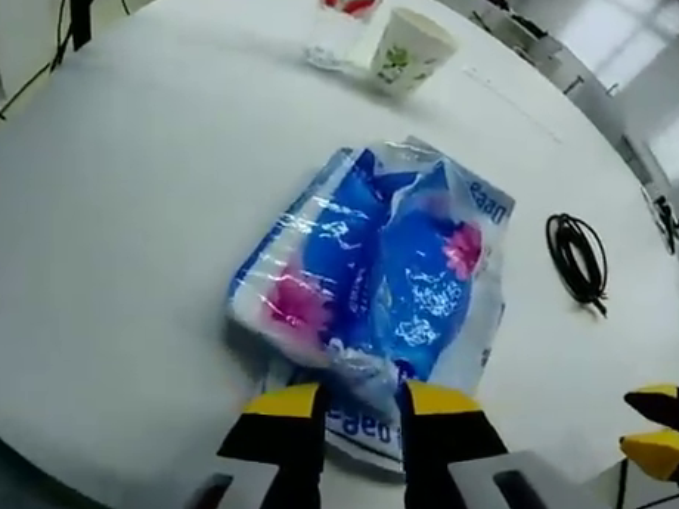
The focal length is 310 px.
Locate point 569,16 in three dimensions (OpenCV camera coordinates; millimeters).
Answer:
(3096, -3308, 2451)

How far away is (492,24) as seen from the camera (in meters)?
2.377

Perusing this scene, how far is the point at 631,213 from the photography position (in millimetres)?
575

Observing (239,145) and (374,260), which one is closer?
(374,260)

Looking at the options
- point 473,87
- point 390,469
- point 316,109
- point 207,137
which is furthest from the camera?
point 473,87

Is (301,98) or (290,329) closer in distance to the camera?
(290,329)

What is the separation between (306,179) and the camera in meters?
0.198

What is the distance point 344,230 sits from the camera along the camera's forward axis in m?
0.159

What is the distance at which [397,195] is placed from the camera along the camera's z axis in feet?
0.560

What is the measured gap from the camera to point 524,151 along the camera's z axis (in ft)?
1.190

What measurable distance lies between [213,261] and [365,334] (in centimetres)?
8.5

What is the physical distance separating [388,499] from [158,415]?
123 millimetres

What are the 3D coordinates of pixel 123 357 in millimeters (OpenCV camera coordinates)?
(-103, 49, 116)

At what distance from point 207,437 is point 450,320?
0.142 m

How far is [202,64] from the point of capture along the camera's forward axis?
0.704 ft

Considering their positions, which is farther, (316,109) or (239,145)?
(316,109)

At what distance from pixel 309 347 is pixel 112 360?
0.097 m

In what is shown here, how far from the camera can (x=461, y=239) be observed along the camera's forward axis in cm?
18.8

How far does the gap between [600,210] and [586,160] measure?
7.87 inches

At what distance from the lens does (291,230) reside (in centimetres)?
15.1

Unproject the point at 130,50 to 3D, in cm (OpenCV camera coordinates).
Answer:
(-19.9, -18.4, 19.4)

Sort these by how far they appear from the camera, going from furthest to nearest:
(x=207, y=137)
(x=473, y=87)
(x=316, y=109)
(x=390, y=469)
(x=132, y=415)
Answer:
(x=473, y=87) → (x=316, y=109) → (x=207, y=137) → (x=390, y=469) → (x=132, y=415)

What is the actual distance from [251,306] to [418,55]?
249 millimetres
